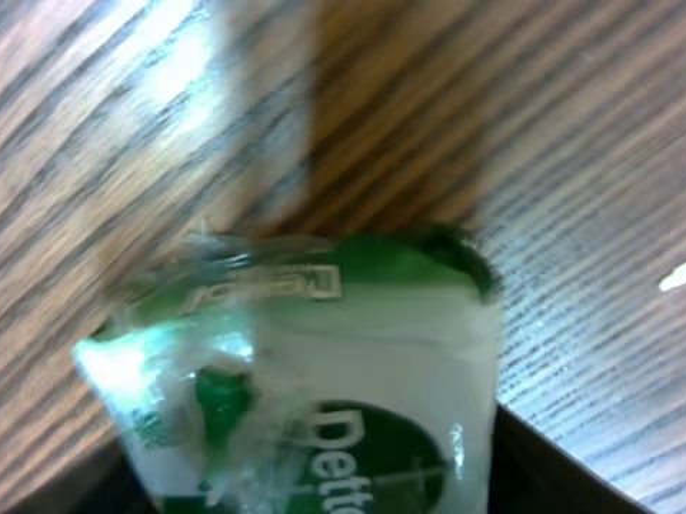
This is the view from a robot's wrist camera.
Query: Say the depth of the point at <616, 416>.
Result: Somewhere near 9.9 centimeters.
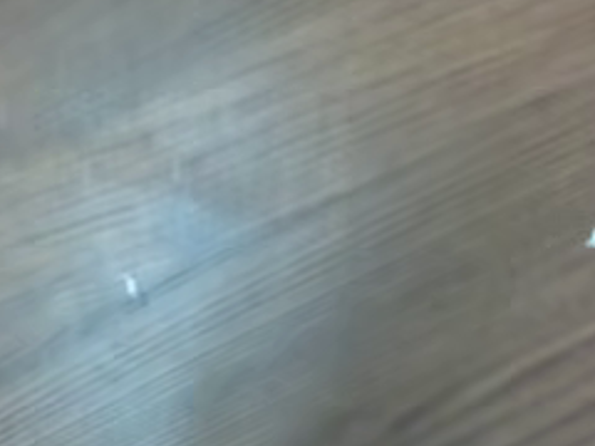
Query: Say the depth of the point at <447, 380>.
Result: Somewhere near 34.6 centimeters.
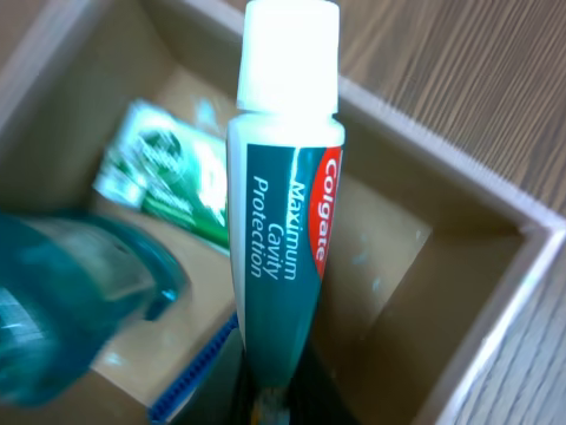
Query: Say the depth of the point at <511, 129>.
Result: Somewhere near 23.4 centimeters.
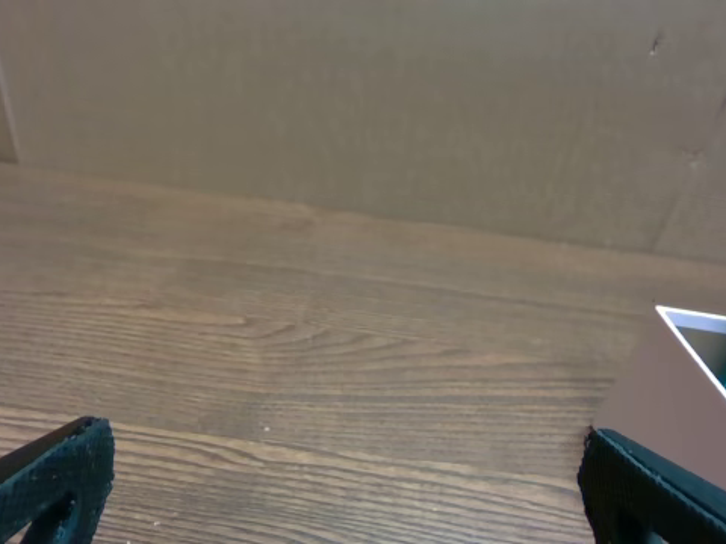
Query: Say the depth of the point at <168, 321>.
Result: Somewhere near 37.7 centimeters.
